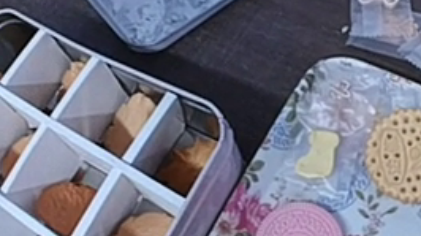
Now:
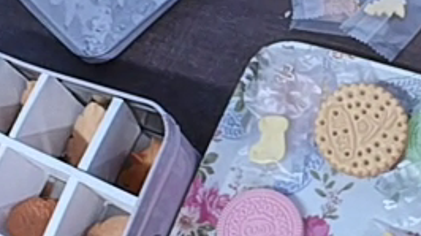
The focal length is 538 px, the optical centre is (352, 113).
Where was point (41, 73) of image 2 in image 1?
[91, 56]
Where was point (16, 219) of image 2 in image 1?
[47, 202]
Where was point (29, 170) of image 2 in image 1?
[64, 153]
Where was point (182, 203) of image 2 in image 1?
[223, 208]
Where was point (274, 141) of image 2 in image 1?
[323, 156]
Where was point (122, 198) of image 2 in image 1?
[164, 195]
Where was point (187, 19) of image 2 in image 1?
[242, 21]
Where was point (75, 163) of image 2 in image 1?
[118, 154]
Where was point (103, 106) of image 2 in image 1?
[152, 99]
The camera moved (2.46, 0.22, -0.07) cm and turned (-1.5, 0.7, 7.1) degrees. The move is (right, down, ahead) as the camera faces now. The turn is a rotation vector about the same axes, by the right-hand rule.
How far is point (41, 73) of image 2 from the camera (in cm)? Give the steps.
Match in image 1: (91, 56)
Lens distortion: too large to triangulate
Depth ≈ 25.2 cm
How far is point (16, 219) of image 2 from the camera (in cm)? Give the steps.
Match in image 1: (47, 202)
Lens distortion: too large to triangulate
Depth ≈ 24.1 cm
